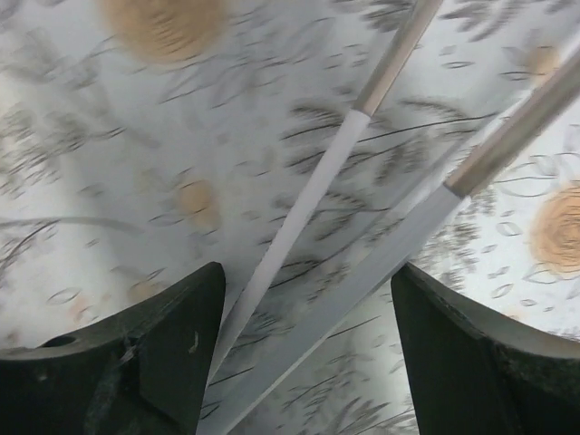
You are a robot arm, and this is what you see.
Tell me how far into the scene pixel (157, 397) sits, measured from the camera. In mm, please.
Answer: 86 millimeters.
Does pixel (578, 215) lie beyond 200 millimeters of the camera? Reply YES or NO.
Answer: NO.
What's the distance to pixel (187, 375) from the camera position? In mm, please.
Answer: 106 millimeters.
